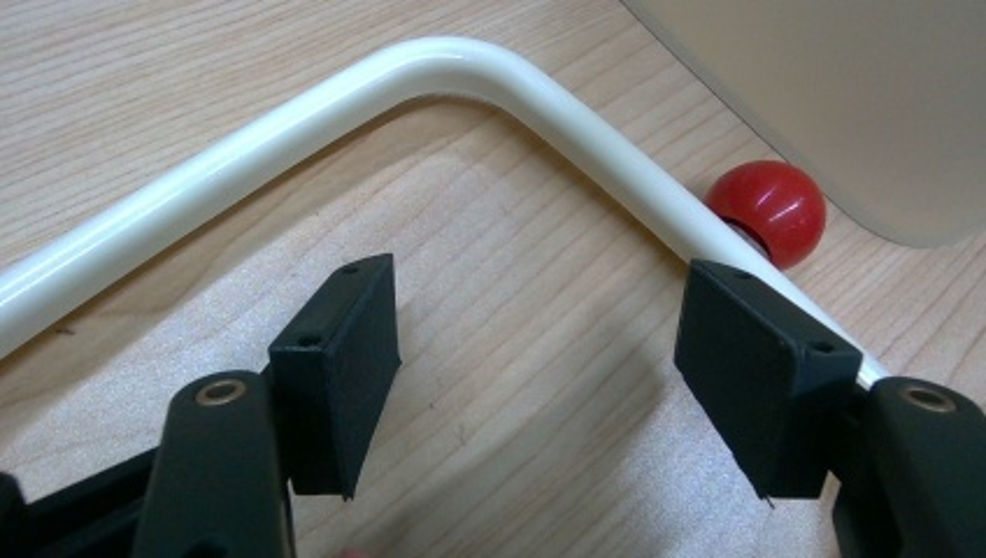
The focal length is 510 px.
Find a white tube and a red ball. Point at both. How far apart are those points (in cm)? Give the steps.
White tube: at (426, 66), depth ≈ 11.3 cm
Red ball: at (766, 196), depth ≈ 10.6 cm
Gap in the image plane ≈ 7.8 cm
Depth gap = 11.3 - 10.6 = 0.7 cm
Total distance = sqrt(gap in the image plane^2 + depth gap^2) = sqrt(7.8^2 + 0.7^2) = 7.8 cm
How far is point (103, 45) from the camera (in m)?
0.126
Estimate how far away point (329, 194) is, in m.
0.118
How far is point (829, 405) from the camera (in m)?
0.064
